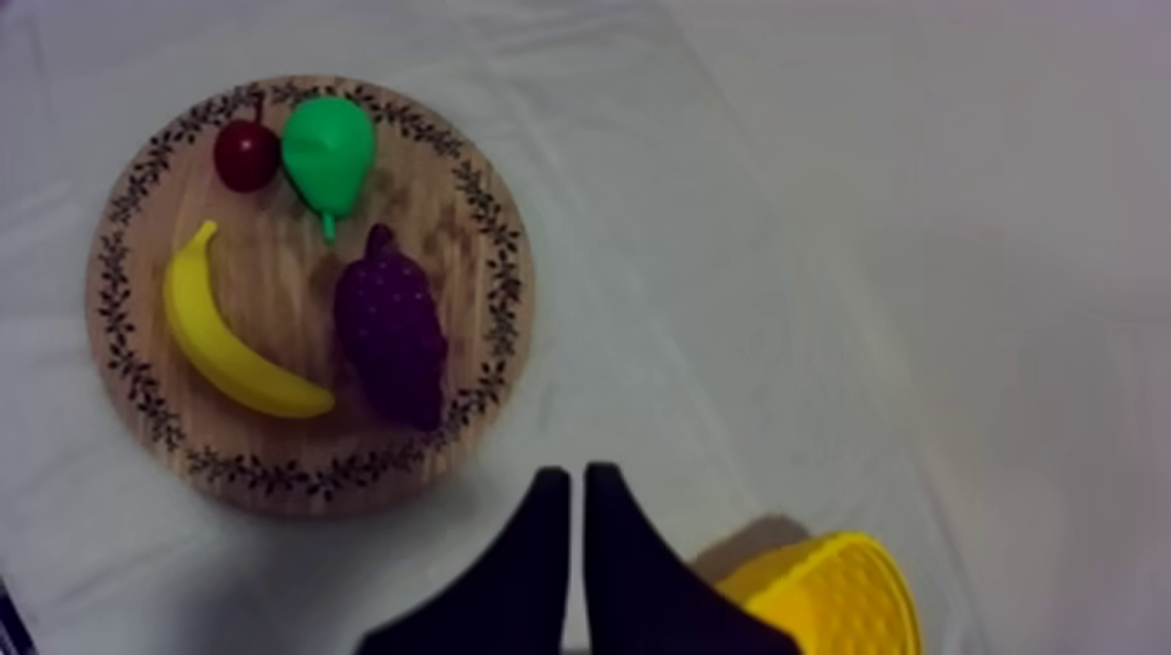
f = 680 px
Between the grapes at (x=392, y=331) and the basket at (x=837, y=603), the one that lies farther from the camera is the basket.
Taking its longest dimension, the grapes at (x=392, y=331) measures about 110 mm.
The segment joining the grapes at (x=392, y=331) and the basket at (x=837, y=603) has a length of 388 mm.
